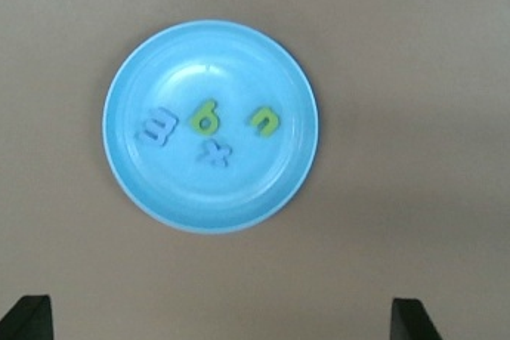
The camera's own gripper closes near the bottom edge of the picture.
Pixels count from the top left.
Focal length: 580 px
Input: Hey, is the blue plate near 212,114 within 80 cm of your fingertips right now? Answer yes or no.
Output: yes
